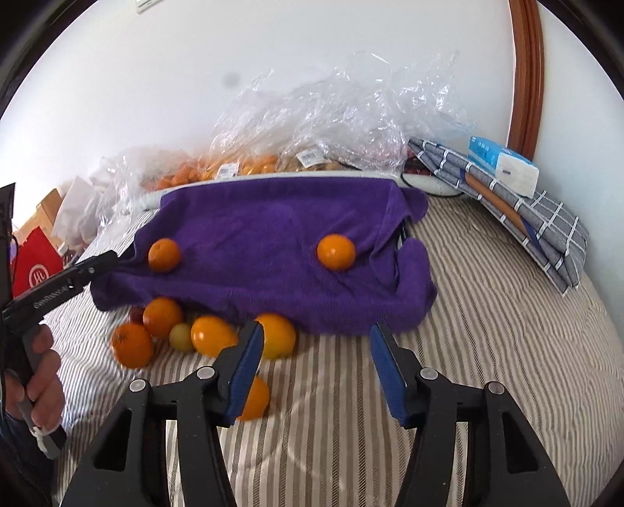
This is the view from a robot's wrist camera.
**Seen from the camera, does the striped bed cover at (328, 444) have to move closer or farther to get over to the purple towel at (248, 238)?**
farther

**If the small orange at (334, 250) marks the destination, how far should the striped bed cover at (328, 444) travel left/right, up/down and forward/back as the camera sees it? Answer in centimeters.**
right by 0.8 centimeters, up by 12.4 centimeters, forward by 8.6 centimeters

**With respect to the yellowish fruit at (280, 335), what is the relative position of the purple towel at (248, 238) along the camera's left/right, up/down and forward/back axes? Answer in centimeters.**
left by 5.5 centimeters, up by 7.9 centimeters, forward by 11.5 centimeters

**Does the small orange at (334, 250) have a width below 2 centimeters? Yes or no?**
no

